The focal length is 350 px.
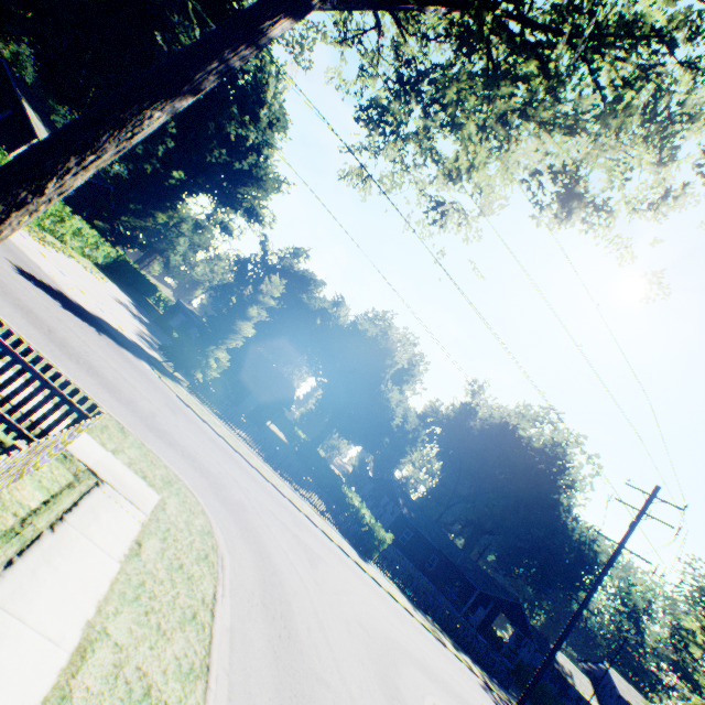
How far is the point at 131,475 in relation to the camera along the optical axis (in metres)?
7.97

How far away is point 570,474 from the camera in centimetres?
6022

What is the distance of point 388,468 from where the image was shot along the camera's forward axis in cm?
6912

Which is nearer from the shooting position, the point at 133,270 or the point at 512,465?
the point at 133,270

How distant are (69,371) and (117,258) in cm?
3401

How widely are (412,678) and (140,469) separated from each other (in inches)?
481

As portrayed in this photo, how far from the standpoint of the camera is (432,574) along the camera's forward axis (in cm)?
4209

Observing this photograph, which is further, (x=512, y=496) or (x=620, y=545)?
(x=512, y=496)

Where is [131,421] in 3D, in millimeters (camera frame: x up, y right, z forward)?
(-2110, -6770, 10805)

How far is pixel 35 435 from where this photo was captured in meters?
5.96

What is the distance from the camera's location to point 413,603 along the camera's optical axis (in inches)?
1023

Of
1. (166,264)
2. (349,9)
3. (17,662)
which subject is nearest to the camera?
(17,662)

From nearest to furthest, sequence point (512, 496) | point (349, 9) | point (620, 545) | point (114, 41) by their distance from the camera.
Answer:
point (349, 9) < point (620, 545) < point (114, 41) < point (512, 496)

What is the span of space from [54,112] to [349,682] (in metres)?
87.9

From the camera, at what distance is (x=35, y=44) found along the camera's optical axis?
105 ft

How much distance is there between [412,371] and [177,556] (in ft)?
162

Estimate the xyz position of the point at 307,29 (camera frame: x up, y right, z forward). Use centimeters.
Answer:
(1094, -151, 1193)

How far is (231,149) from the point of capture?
43.6 metres

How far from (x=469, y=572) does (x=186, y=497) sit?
43017 millimetres

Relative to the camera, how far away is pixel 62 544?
4.94 m

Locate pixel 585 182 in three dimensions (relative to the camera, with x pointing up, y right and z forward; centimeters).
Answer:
(387, 530, 802)

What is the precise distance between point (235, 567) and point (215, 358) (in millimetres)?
15620

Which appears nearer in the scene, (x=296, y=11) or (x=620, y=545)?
(x=296, y=11)
